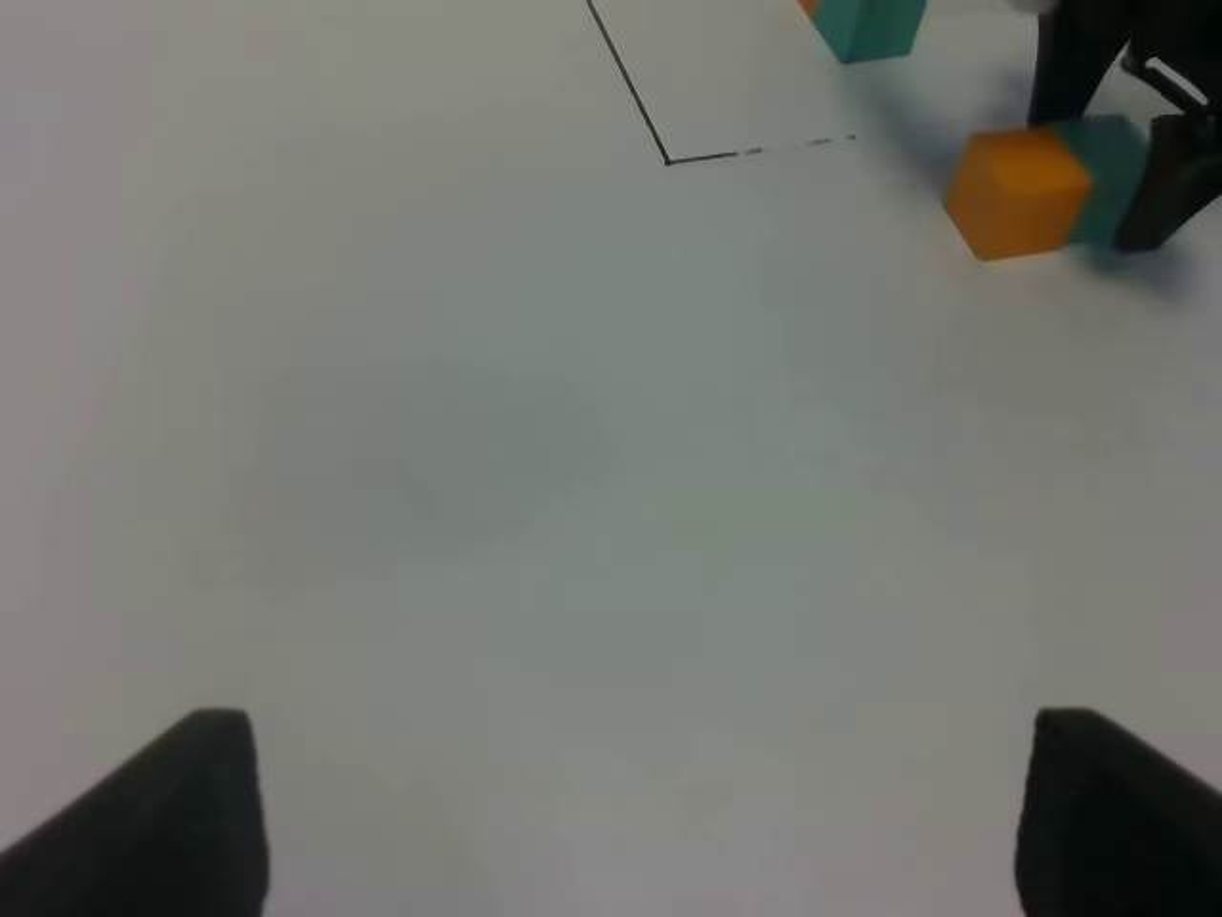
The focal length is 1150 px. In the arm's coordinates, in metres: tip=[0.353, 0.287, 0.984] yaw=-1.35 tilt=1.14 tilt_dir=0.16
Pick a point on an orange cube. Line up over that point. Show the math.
Orange cube: pixel (1016, 188)
Spot straight below the gripper: below the picture
Error right in the picture ≈ 0.179 m
Error up in the picture ≈ 0.337 m
Picture right, in the arm's axes = (cos(yaw), sin(yaw)) = (cos(-1.35), sin(-1.35)) = (0.219, -0.976)
Picture up, in the arm's axes = (-sin(yaw), cos(yaw)) = (0.976, 0.219)
Move = error right · picture right + error up · picture up = 0.179 · (0.219, -0.976) + 0.337 · (0.976, 0.219) = (0.368, -0.101) m
Goal = tip + move = (0.353, 0.287) + (0.368, -0.101) = (0.721, 0.186) m
Distance to move = √(0.368² + (-0.101)²) = 0.382 m
Lined up already (within 0.02 m)? 0.382 ≥ 0.02, so no
